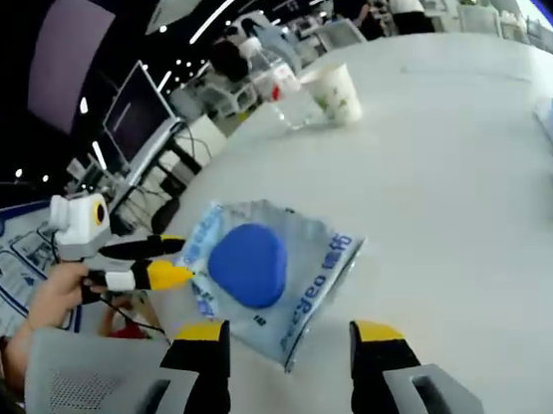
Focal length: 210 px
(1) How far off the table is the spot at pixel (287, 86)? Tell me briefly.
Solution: Its height is 75 mm.
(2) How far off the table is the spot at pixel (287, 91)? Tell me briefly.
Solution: It's 69 mm up.
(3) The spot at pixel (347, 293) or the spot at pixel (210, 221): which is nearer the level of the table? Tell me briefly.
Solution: It's the spot at pixel (347, 293).
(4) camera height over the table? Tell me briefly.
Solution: The camera is at 133 mm.
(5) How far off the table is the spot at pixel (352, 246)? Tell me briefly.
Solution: Its height is 24 mm.
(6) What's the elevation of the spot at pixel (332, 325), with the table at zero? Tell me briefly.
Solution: It's 0 mm up.
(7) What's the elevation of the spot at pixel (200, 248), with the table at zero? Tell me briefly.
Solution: Its height is 15 mm.
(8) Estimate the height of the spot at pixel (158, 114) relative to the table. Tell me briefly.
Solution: It's 199 mm up.
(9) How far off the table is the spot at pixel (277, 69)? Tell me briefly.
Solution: It's 107 mm up.
